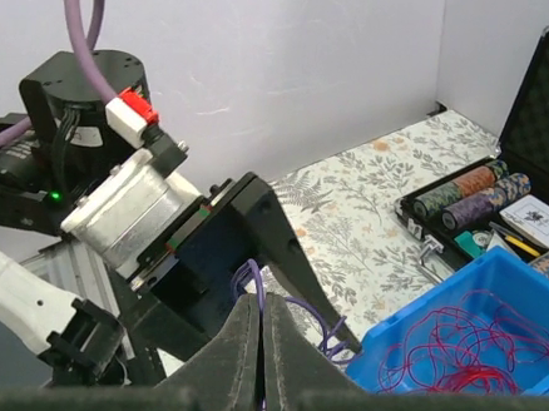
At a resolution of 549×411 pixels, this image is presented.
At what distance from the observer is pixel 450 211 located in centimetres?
73.7

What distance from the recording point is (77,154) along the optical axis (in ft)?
0.94

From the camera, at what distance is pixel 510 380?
22.09 inches

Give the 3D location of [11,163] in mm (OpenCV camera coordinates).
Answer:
(-168, -27, 313)

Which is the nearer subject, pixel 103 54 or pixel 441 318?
pixel 103 54

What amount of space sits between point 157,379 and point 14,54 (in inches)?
18.55

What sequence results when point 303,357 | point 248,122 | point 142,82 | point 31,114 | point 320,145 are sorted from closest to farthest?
1. point 303,357
2. point 142,82
3. point 31,114
4. point 248,122
5. point 320,145

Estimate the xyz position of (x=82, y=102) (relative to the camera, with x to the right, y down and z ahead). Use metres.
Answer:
(-0.099, -0.053, 0.255)

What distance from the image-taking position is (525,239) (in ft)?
2.32

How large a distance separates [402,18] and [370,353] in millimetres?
646

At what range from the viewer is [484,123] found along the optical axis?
96.2 cm

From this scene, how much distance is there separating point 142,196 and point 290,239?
0.09m

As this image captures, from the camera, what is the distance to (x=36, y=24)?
65.5cm

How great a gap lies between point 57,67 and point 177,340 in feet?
0.54

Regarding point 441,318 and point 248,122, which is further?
point 248,122

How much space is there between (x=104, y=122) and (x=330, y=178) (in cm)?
66.7

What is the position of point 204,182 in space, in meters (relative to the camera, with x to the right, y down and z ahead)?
(-0.129, -0.042, 0.918)

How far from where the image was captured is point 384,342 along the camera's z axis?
20.80 inches

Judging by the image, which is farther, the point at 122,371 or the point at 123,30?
the point at 123,30

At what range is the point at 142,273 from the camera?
0.25 meters

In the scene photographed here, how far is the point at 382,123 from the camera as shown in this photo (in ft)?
3.41

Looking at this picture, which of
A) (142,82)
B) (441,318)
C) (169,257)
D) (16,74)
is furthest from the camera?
(16,74)

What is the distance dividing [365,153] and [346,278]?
312mm
